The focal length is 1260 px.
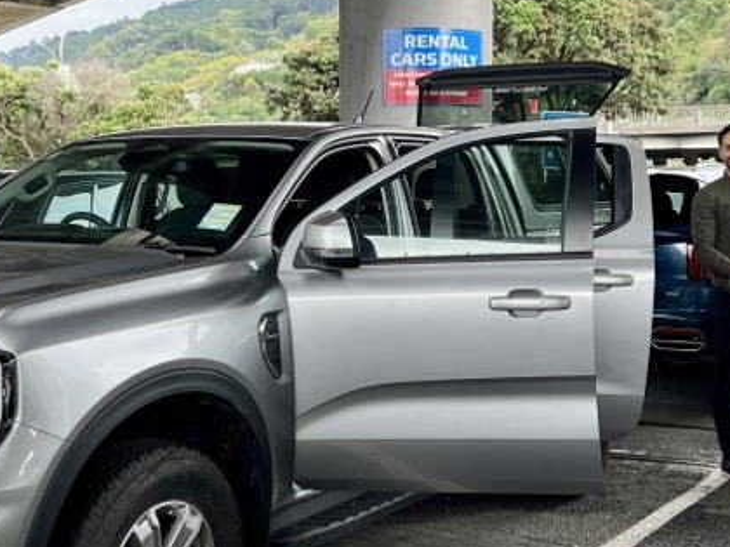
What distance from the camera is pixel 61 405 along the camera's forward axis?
133 inches

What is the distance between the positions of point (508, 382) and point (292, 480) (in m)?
0.84

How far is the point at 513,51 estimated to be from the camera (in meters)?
40.5

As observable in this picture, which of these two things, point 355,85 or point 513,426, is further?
point 355,85

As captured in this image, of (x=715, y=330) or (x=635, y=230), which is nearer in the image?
(x=635, y=230)

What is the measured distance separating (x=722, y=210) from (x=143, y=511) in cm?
415

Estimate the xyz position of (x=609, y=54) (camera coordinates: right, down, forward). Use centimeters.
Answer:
(811, -728, 4120)

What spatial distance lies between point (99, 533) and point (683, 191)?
6.45 meters

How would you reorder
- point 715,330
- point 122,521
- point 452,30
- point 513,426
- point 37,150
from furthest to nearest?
point 37,150
point 452,30
point 715,330
point 513,426
point 122,521

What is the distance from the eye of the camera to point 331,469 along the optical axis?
14.3 ft

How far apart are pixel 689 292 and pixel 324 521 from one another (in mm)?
4614

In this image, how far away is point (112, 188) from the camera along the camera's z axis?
5.02 metres

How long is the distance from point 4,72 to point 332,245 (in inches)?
3054

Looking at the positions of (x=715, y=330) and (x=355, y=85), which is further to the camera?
(x=355, y=85)

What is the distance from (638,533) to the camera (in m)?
5.72

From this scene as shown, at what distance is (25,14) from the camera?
37562 millimetres

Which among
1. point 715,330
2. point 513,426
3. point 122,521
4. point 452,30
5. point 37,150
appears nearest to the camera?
point 122,521

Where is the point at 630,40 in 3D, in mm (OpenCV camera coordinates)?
(9037, -7946, 42243)

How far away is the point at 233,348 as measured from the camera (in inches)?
156

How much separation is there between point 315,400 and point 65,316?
1066mm

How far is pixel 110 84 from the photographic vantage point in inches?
2868

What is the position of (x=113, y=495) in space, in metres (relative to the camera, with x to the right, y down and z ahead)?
(-0.69, 0.61, 3.52)

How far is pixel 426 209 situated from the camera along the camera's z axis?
4.78 m
